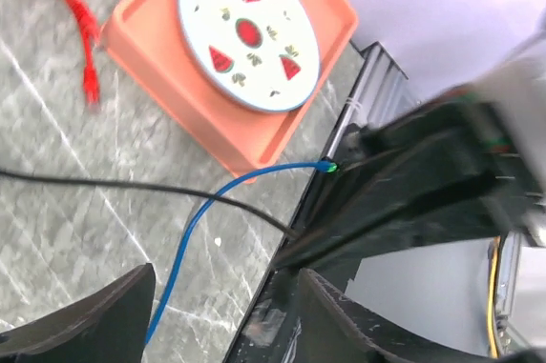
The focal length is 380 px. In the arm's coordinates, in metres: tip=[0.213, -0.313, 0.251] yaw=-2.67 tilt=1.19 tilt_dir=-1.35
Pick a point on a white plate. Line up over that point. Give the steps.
White plate: at (255, 47)
Going straight down, the gripper lands at: (97, 297)
Offset right in the image ≈ 0.147 m
Offset up in the image ≈ 0.312 m
Image right, in the arm's axes = (cos(yaw), sin(yaw)) = (cos(-2.67), sin(-2.67)) = (-0.891, -0.454)
Image up, in the arm's axes = (-sin(yaw), cos(yaw)) = (0.454, -0.891)
Move = offset right × image right + offset up × image up = 0.147 × (-0.891, -0.454) + 0.312 × (0.454, -0.891) = (0.011, -0.345) m
New position = tip + move = (0.213, -0.313) + (0.011, -0.345) = (0.224, -0.658) m
Distance to move = √(0.011² + (-0.345)²) = 0.345 m
Lined up before the move (within 0.02 m)? 0.345 ≥ 0.02, so no
